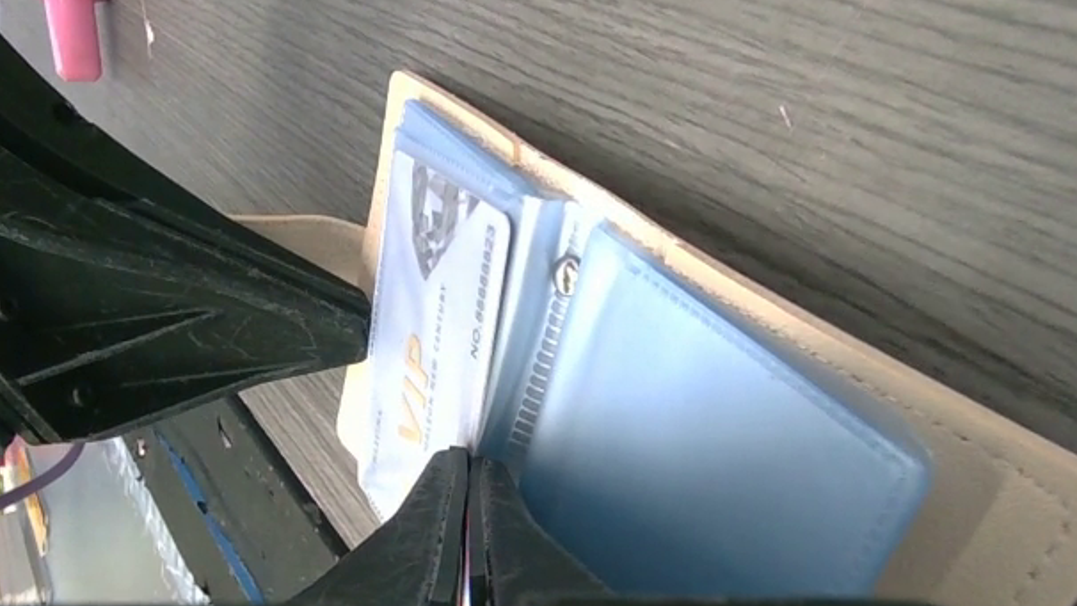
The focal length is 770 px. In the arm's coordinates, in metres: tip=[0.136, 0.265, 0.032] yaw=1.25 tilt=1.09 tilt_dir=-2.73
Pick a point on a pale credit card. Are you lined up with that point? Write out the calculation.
Pale credit card: pixel (446, 230)
Where the gripper would land, going straight down: (539, 455)
Error right in the image ≈ -0.006 m
Error up in the image ≈ 0.046 m
Image right, in the arm's axes = (cos(yaw), sin(yaw)) = (cos(1.25), sin(1.25)) = (0.315, 0.949)
Image up, in the arm's axes = (-sin(yaw), cos(yaw)) = (-0.949, 0.315)
Move = error right × image right + error up × image up = -0.006 × (0.315, 0.949) + 0.046 × (-0.949, 0.315) = (-0.046, 0.009) m
Goal = tip + move = (0.136, 0.265) + (-0.046, 0.009) = (0.090, 0.274) m
Length of the move = √((-0.046)² + 0.009²) = 0.047 m
Lined up (within 0.02 m)? 0.047 ≥ 0.02, so no
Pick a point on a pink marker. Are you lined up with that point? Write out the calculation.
Pink marker: pixel (75, 50)
Where the gripper would land, going straight down: (539, 455)
Error right in the image ≈ -0.277 m
Error up in the image ≈ 0.131 m
Image right, in the arm's axes = (cos(yaw), sin(yaw)) = (cos(1.25), sin(1.25)) = (0.315, 0.949)
Image up, in the arm's axes = (-sin(yaw), cos(yaw)) = (-0.949, 0.315)
Move = error right × image right + error up × image up = -0.277 × (0.315, 0.949) + 0.131 × (-0.949, 0.315) = (-0.212, -0.222) m
Goal = tip + move = (0.136, 0.265) + (-0.212, -0.222) = (-0.076, 0.043) m
Length of the move = √((-0.212)² + (-0.222)²) = 0.307 m
Lined up (within 0.02 m)? 0.307 ≥ 0.02, so no
